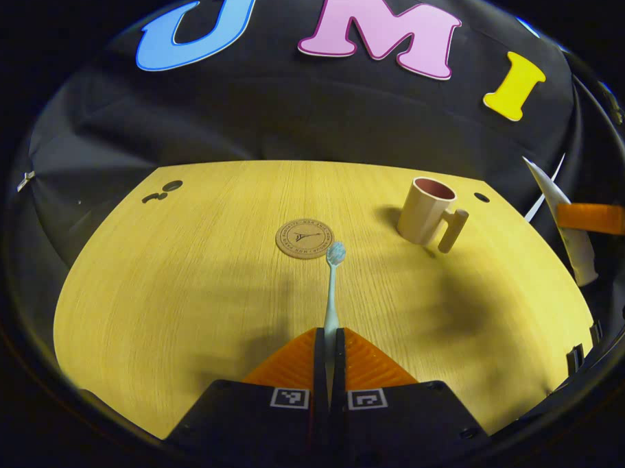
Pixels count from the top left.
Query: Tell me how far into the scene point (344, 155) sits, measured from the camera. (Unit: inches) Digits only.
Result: 21.1
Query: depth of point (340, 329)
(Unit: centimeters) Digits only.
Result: 13.1
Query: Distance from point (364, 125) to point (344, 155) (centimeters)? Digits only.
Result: 10.9
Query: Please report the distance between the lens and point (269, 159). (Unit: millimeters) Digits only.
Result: 537
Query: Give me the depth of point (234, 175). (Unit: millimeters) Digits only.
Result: 485
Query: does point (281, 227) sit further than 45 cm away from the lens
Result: no
